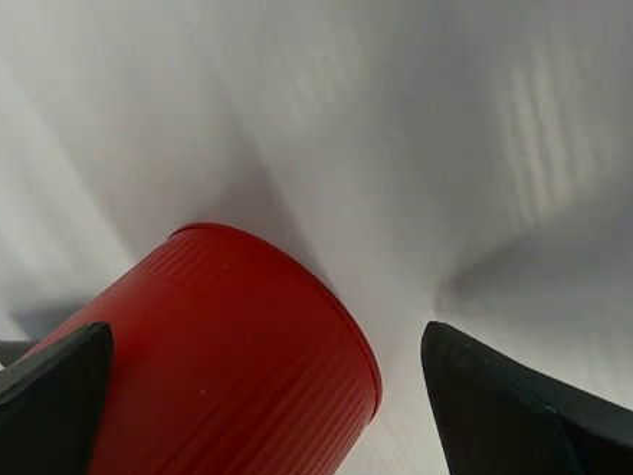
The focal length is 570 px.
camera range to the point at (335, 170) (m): 0.149
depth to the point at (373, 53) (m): 0.123
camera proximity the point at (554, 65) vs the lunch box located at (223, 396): point at (554, 65)
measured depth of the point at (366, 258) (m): 0.163
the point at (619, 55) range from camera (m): 0.098
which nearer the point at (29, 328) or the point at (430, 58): point at (430, 58)
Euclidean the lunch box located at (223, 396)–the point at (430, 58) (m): 0.097
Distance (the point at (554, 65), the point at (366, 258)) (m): 0.074
